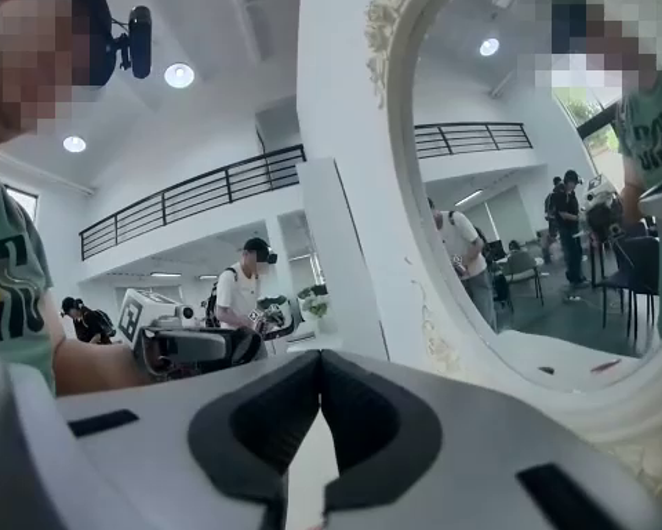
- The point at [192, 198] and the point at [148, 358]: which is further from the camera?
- The point at [192, 198]
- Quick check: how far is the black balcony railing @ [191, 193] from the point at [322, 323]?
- 12.0 ft
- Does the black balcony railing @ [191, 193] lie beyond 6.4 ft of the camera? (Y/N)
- Y
